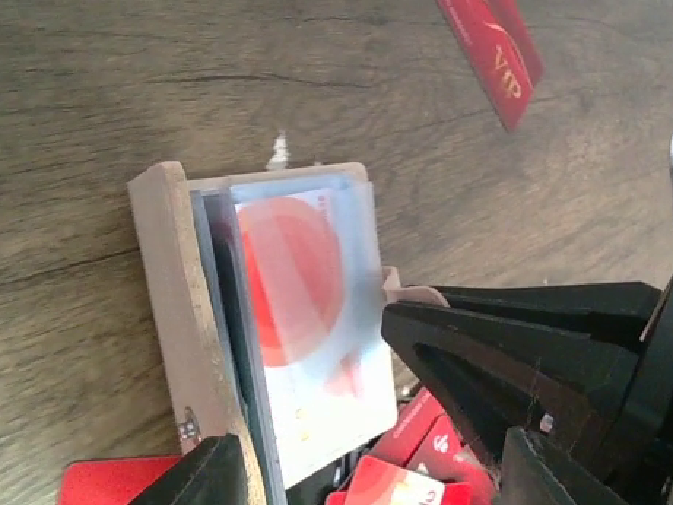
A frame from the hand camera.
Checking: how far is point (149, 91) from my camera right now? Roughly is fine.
163 millimeters
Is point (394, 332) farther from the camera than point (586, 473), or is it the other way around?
Point (394, 332)
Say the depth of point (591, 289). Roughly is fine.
165 millimeters
